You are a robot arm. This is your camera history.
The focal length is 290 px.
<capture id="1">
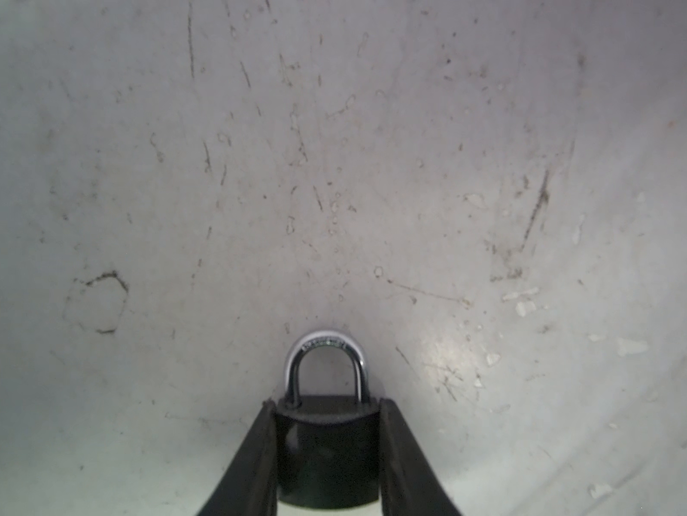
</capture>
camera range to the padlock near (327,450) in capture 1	8.3 cm
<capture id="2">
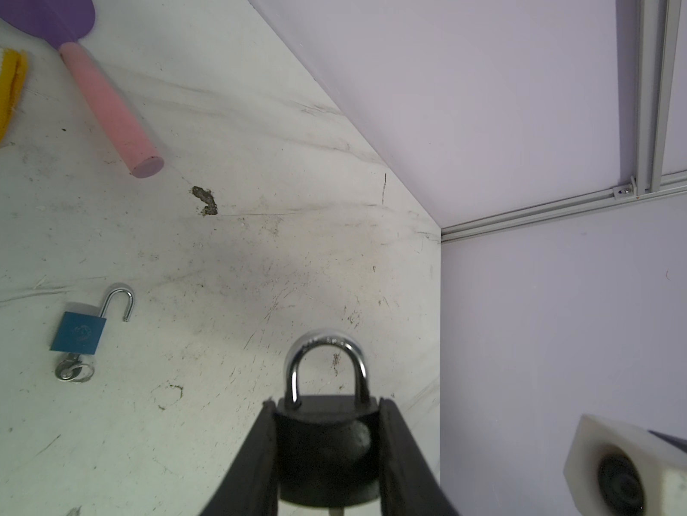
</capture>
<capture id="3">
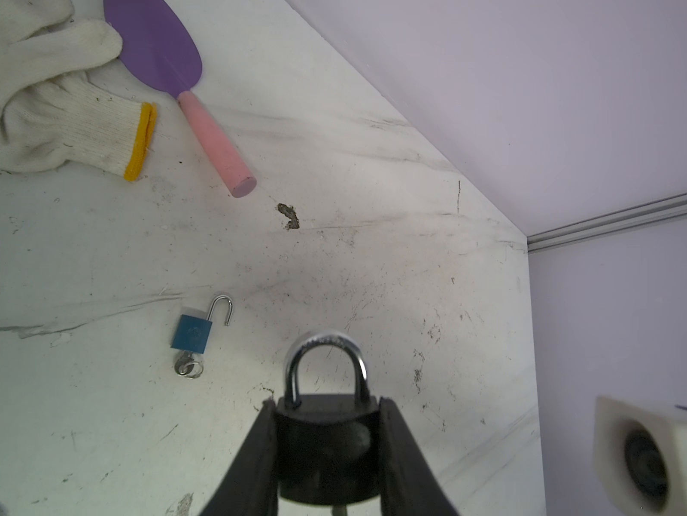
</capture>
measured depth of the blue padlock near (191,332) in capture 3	22.3 cm
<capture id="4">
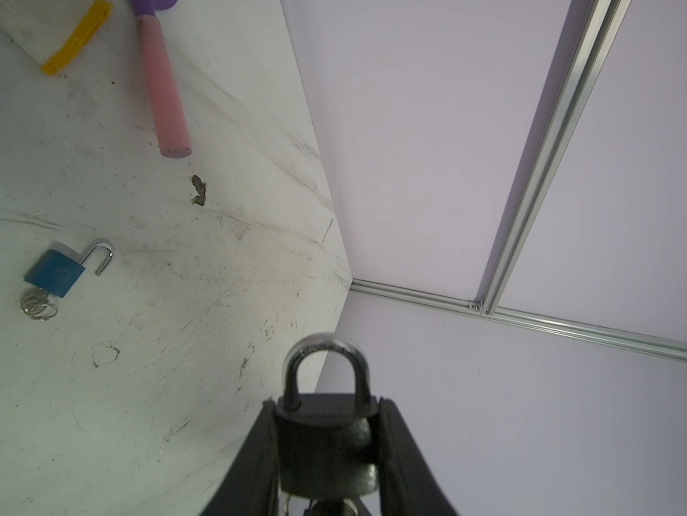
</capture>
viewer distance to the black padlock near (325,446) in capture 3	8.0 cm
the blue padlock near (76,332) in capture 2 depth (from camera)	19.1 cm
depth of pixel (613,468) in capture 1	10.1 cm
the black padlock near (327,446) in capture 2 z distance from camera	8.1 cm
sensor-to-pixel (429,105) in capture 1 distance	8.9 cm
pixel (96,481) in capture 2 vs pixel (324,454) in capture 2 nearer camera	Pixel (324,454) in capture 2
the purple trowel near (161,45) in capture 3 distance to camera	25.8 cm
